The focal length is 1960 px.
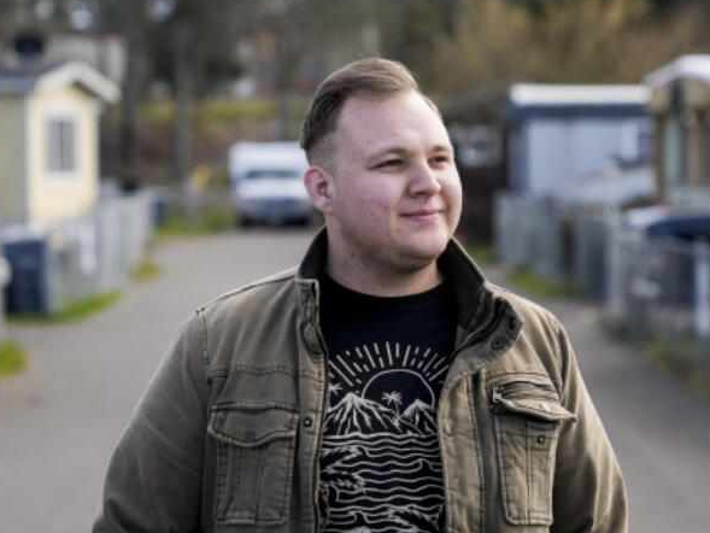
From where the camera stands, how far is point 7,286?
24784 millimetres

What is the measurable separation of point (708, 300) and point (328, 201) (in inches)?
583

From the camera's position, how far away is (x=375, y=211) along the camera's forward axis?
3089mm

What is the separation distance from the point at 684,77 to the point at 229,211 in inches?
1077

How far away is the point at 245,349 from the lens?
315 centimetres

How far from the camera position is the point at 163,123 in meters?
76.3

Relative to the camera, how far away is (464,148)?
149 ft

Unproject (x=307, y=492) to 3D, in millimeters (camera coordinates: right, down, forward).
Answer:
(-73, 350, 3043)

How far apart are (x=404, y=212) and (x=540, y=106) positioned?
36.2 m

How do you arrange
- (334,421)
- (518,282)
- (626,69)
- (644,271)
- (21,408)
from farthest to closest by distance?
1. (626,69)
2. (518,282)
3. (644,271)
4. (21,408)
5. (334,421)

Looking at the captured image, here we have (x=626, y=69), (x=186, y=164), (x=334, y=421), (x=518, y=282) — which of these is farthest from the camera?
(x=186, y=164)

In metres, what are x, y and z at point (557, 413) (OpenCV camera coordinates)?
(0.33, 0.24, 3.16)

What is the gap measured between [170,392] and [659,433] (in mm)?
11009

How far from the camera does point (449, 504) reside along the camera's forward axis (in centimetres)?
303

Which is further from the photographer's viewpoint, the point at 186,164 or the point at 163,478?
the point at 186,164

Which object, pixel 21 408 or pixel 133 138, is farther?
pixel 133 138

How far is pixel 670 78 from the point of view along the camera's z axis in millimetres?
32490

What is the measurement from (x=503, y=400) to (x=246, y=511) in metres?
0.44

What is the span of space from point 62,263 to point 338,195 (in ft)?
74.2

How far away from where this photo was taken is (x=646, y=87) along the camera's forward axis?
134ft

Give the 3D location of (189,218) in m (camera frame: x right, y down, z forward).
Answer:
(-4.27, -1.23, 51.14)

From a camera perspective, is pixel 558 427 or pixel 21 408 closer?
pixel 558 427

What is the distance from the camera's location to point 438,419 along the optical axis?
3057 millimetres
